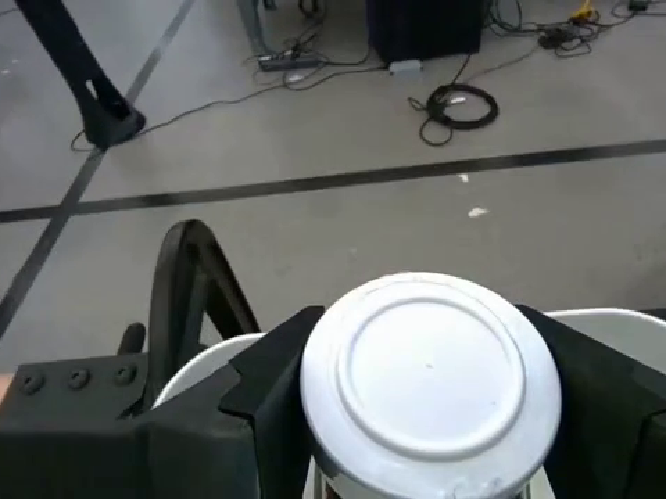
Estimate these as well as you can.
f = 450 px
1. Does the surface at x=293, y=453 appear deeper in the image than the surface at x=401, y=165? Write 1 for yes and 0 for no.
0
2. Estimate how far from the lens the surface at x=308, y=228 is. Use cm.
Approx. 150 cm.
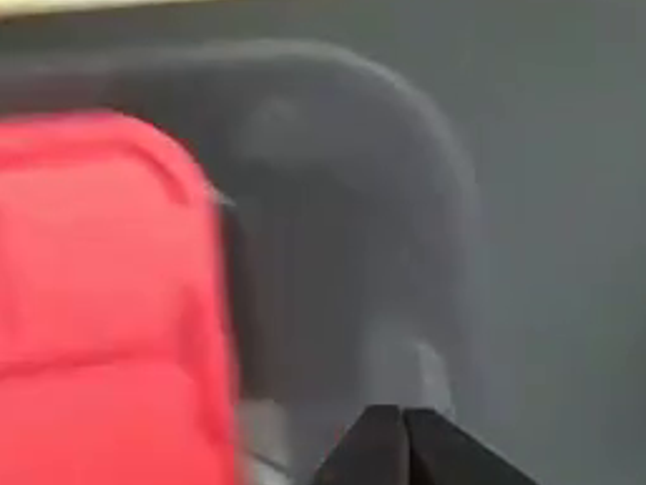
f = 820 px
3. Does the surface at x=247, y=312 appear deeper in the image than the surface at x=627, y=322? Write 1 for yes and 0 for no.
0
4. Estimate how far from the lens the surface at x=644, y=89 is. Use cm.
Approx. 22 cm.
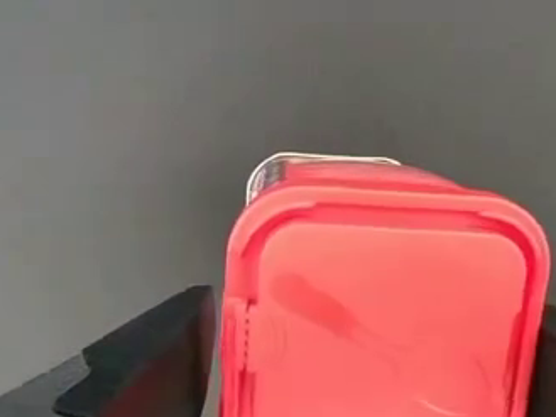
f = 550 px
5. Does the table at x=7, y=83 appear deeper in the image than the pink box at x=381, y=319? Write 1 for yes and 0 for no.
1
6. Estimate how far from the lens the surface at x=342, y=208 is. Use cm.
Approx. 7 cm.
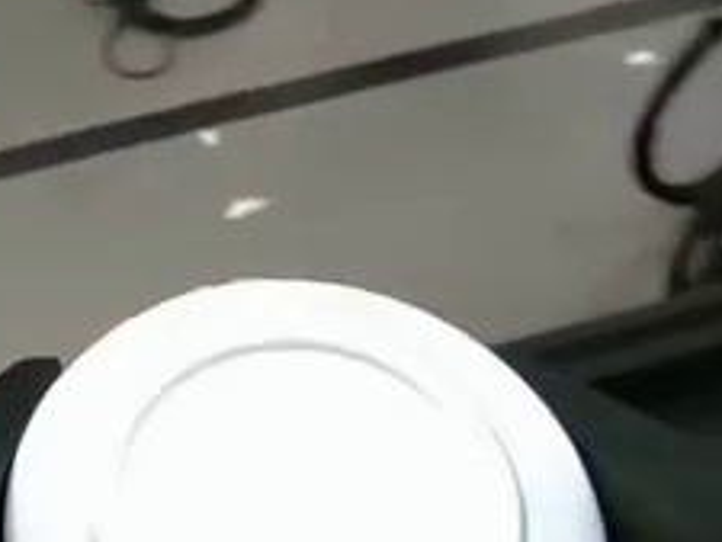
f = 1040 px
7. Does the surface at x=162, y=49 appear deeper in the image than the surface at x=248, y=338? Write 1 for yes and 0 for no.
1
8. Estimate how far from the lens the white-lidded jar at x=306, y=533 is. Use cm.
Approx. 8 cm.
